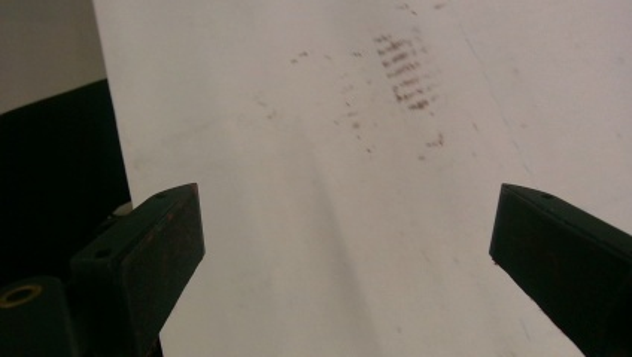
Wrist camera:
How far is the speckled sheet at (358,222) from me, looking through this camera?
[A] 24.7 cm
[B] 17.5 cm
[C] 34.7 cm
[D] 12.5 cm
[A] 24.7 cm
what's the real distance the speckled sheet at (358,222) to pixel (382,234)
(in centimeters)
2.0 cm
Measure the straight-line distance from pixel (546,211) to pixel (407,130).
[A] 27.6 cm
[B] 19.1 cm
[B] 19.1 cm
